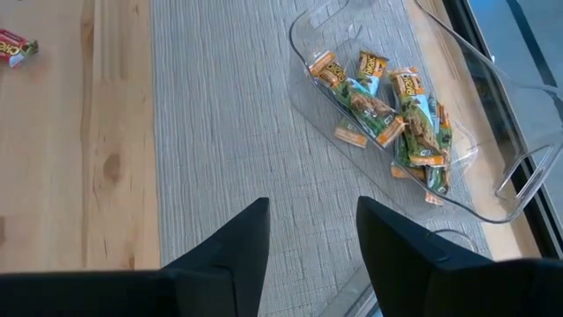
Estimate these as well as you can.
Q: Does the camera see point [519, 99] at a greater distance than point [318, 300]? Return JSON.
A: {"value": true}
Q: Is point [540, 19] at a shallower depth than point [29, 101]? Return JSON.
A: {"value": false}
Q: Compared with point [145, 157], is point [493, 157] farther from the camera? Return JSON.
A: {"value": true}
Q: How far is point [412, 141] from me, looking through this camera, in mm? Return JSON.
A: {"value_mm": 322}
